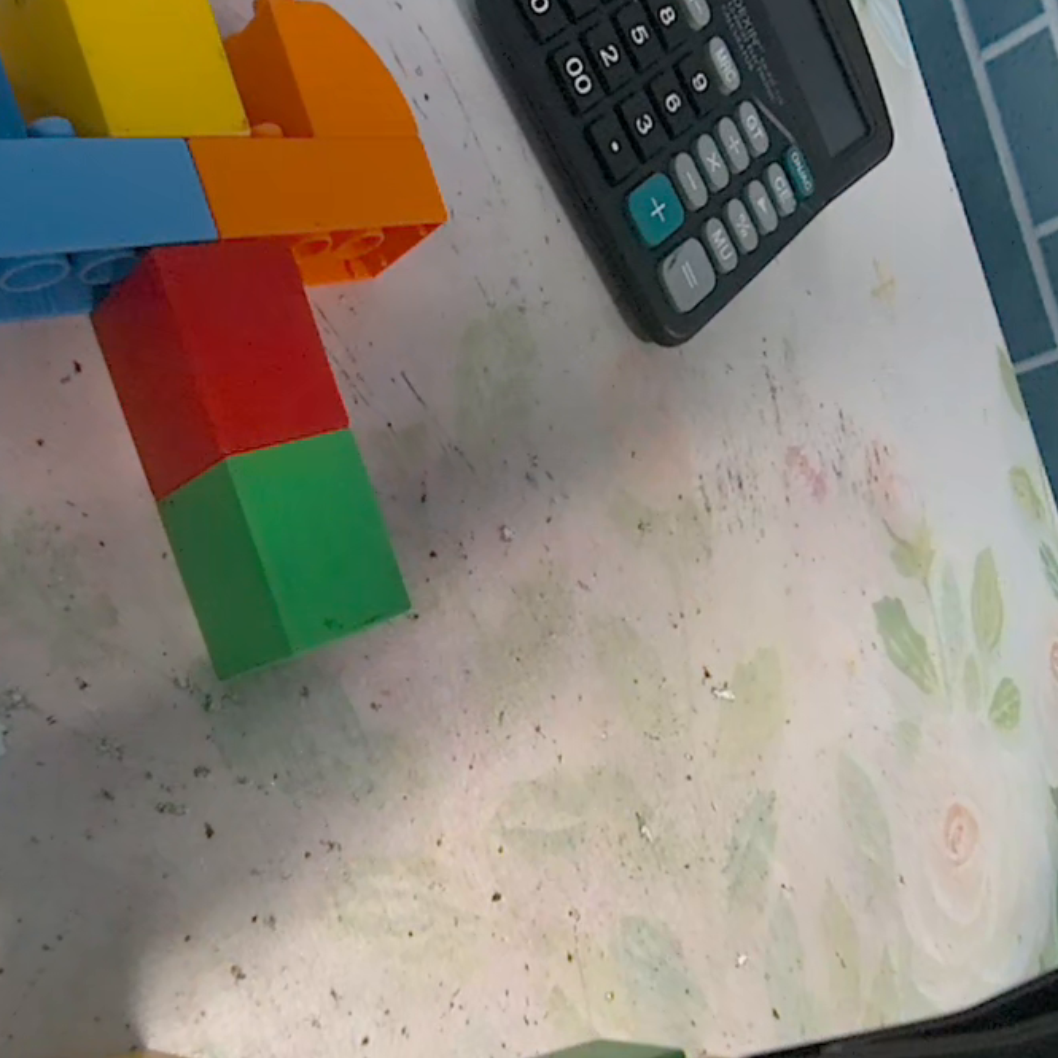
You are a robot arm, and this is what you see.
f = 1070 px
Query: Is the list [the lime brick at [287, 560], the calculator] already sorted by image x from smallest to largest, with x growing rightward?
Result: yes
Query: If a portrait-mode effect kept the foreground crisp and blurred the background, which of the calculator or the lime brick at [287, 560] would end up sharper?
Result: the lime brick
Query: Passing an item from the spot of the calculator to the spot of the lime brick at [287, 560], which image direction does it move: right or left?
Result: left
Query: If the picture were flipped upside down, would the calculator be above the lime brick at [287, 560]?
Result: no
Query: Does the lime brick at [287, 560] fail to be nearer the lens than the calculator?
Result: no
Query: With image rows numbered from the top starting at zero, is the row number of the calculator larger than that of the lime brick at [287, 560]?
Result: no
